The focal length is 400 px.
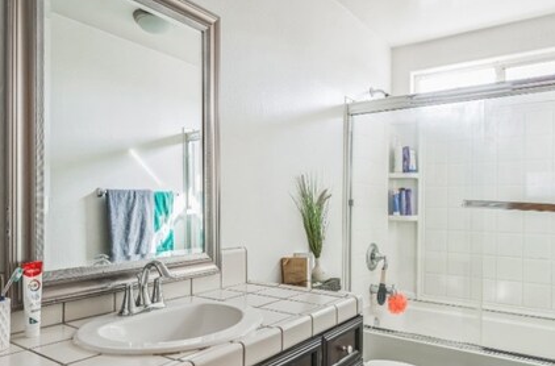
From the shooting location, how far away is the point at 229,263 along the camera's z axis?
1665 mm

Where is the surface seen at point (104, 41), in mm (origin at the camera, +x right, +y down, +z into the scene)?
(-546, -445, 1316)

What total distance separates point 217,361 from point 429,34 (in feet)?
9.76

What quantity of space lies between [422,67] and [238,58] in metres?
1.98

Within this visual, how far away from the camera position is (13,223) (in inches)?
40.7

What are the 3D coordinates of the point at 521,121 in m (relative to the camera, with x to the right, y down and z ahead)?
(1.47, -0.37, 2.40)

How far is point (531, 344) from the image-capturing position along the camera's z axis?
2.29 metres

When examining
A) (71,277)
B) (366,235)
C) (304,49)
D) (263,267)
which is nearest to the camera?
(71,277)

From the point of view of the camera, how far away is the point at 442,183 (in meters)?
2.67

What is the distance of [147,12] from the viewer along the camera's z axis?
4.74 feet

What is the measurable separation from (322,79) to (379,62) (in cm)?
93

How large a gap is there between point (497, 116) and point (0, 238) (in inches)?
100

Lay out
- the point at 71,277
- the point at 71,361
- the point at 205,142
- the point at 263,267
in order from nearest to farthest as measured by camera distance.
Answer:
the point at 71,361 < the point at 71,277 < the point at 205,142 < the point at 263,267

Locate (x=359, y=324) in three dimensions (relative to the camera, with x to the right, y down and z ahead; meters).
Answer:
(0.31, 0.53, 1.47)

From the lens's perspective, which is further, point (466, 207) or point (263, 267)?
point (466, 207)

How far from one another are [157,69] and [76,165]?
467mm

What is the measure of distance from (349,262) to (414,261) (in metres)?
0.50

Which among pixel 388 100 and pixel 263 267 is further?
pixel 388 100

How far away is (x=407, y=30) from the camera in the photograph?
3022 millimetres

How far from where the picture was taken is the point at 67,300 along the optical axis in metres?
1.13

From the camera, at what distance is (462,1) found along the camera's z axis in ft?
8.43

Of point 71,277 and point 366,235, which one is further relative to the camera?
point 366,235

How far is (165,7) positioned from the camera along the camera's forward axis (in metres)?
1.49
